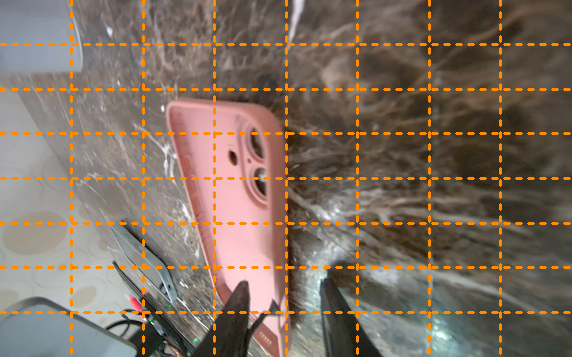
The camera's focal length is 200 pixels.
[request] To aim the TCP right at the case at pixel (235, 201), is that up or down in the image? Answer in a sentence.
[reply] Judging by the wrist camera, the tool tip reaches alignment with the case at pixel (235, 201) by moving up.
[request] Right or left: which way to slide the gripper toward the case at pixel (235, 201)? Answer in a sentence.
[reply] With respect to the fingers, the case at pixel (235, 201) is located on the left.
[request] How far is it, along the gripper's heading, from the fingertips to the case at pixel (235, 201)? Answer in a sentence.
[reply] The fingertips would come level with the case at pixel (235, 201) after a forward move of 1.2 inches.
